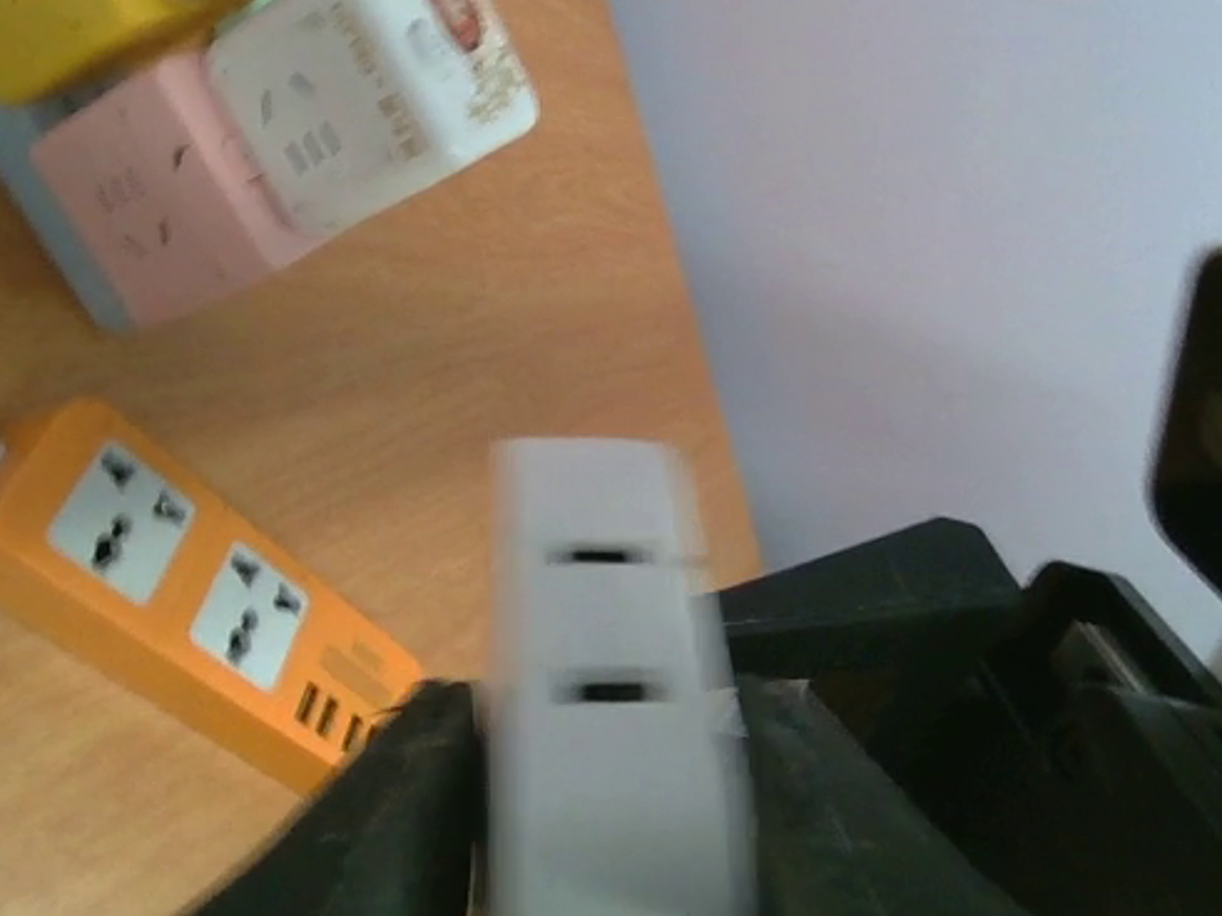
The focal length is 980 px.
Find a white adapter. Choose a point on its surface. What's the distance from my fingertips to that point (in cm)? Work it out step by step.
Where the fingertips would meet: pixel (608, 731), depth: about 9.5 cm
White adapter: pixel (374, 80), depth: about 23.1 cm
Forward = object depth - fingertip depth = 23.1 - 9.5 = 13.6 cm
Right of the fingertips: about -5.5 cm
Down from the fingertips: about -10.6 cm
Total distance = sqrt(forward^2 + right^2 + down^2) = sqrt(13.6^2 + (-5.5)^2 + (-10.6)^2) = 18.1 cm
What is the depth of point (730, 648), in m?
0.13
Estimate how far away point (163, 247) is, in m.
0.27
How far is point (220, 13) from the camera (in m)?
0.26
